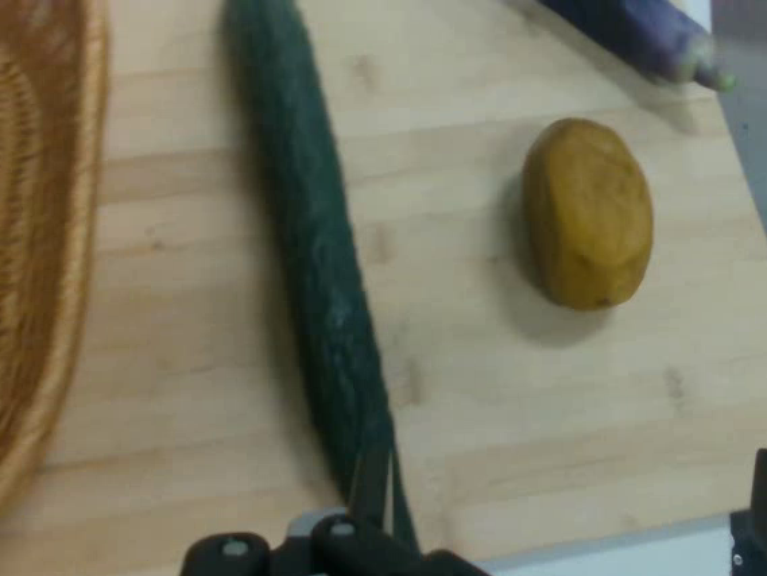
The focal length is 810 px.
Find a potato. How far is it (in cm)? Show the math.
Pixel: (588, 213)
Opposite edges: (587, 120), (587, 310)
Size in the image = 310 − 120 = 190 px
Actual size ≈ 9.0 cm
Distance from the camera = focal length × actual size ÷ size in the image = 810 × 9.0 ÷ 190 = 38.4 cm
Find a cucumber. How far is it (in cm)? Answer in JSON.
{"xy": [316, 271], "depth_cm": 35.3}
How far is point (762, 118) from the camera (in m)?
1.271
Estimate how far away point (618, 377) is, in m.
0.401
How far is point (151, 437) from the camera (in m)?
0.366
